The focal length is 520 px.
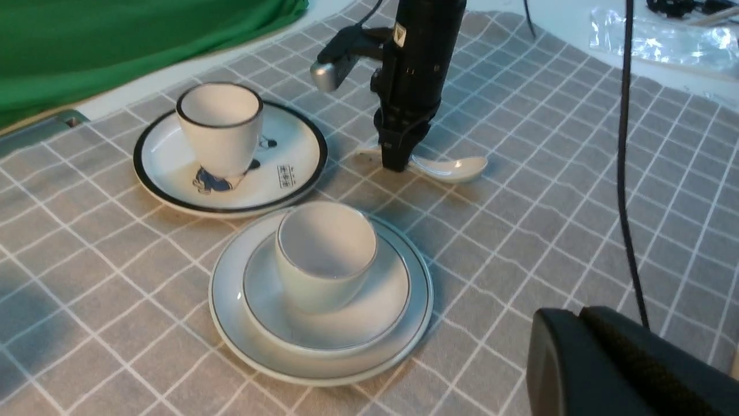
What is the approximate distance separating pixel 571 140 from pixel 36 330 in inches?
23.42

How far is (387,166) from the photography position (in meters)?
0.551

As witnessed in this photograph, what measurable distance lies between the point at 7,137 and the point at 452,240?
467 millimetres

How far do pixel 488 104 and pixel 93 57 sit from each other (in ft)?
1.588

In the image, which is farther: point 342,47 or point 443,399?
point 342,47

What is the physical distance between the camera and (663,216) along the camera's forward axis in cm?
57.0

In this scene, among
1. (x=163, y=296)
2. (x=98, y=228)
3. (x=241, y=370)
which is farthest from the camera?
(x=98, y=228)

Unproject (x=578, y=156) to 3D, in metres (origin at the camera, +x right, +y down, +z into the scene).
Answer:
(0.250, -0.070, 0.633)

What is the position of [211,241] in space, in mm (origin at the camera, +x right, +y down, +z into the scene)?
(-145, 25, 472)

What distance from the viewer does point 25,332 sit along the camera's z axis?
1.282 feet

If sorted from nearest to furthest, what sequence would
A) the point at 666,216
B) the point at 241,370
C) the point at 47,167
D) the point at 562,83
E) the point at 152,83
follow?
the point at 241,370, the point at 47,167, the point at 666,216, the point at 152,83, the point at 562,83

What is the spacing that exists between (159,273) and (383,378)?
20.7 centimetres

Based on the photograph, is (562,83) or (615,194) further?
(562,83)

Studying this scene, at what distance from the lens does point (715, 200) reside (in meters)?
0.600

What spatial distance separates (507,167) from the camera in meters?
0.603

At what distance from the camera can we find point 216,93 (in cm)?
50.6

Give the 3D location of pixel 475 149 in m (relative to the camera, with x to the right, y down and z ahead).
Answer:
(0.124, -0.078, 0.622)

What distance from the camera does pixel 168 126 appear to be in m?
0.555

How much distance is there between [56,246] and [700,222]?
0.638 metres

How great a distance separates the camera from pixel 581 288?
19.04 inches

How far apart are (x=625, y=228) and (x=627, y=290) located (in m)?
0.084

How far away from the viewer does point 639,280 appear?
499mm

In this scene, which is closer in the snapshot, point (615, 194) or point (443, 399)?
point (443, 399)
